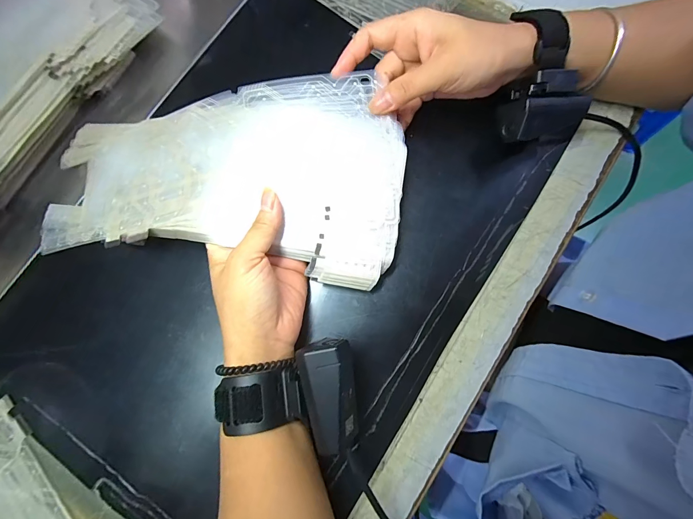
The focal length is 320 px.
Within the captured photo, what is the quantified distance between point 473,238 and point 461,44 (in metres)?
0.15

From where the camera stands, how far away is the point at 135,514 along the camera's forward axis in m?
0.24

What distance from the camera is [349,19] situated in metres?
0.33

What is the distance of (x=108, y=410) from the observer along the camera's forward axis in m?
0.26

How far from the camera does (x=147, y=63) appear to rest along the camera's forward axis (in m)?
0.33

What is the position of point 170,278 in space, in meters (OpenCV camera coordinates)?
(-0.154, 0.017, 0.278)

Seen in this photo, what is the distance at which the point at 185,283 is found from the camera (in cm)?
27.7

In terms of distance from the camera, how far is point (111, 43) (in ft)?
0.92

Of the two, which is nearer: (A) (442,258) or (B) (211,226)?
(B) (211,226)

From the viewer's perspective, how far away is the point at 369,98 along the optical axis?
0.26 metres

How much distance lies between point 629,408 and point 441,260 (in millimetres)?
148

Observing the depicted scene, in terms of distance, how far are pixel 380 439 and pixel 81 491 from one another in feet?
0.78

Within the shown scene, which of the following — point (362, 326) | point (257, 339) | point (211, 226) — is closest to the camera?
point (257, 339)

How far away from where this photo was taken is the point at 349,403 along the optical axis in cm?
21.4

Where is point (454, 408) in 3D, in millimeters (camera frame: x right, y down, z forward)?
(86, 118, 252)

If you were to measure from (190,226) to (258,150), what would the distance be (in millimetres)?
77

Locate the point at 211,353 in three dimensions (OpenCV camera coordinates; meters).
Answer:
(-0.112, 0.079, 0.265)

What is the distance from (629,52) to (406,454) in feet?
1.19

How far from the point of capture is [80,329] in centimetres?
27.2

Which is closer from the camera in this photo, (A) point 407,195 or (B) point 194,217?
(B) point 194,217

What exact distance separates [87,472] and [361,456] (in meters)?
0.22

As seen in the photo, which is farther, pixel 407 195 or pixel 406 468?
pixel 407 195

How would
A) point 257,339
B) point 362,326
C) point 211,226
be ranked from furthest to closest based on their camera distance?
point 362,326 > point 211,226 > point 257,339
